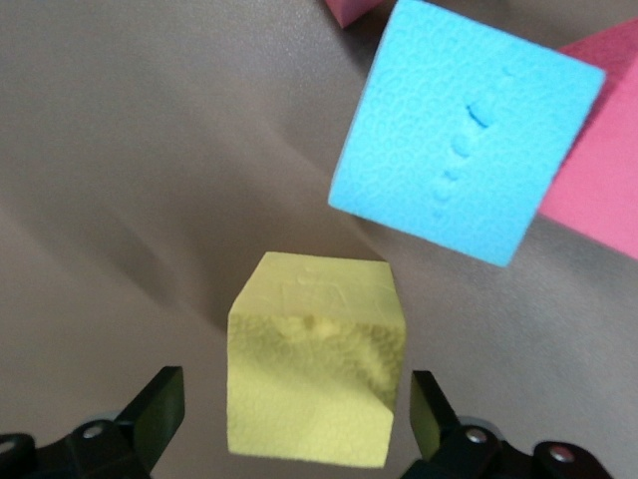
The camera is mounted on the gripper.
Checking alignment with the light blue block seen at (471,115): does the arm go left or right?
right

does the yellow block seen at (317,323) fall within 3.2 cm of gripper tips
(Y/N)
N

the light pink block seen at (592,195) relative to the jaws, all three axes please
8.9 cm to the right; 8.1 cm up; 4.6 cm back

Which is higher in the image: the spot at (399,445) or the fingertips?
the fingertips

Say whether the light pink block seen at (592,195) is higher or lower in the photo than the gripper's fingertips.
higher

